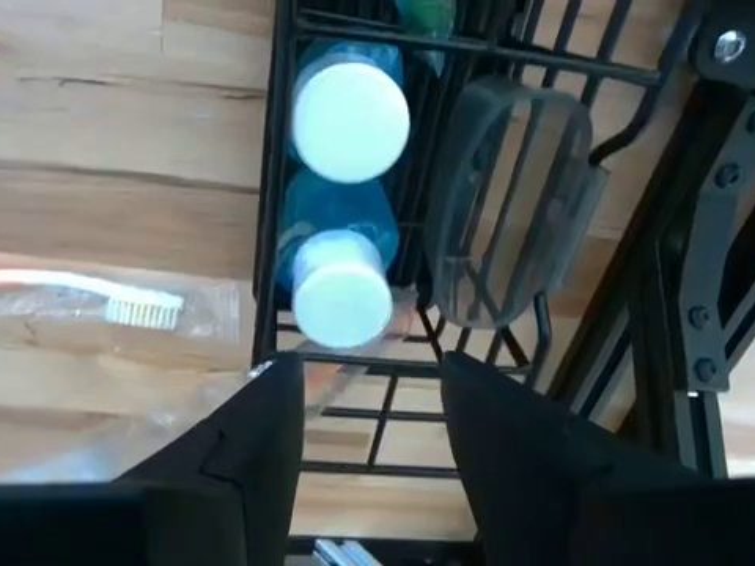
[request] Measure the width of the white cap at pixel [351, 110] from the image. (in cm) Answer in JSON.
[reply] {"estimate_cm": 2.1}
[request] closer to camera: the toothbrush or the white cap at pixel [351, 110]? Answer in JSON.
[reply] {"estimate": "white cap"}
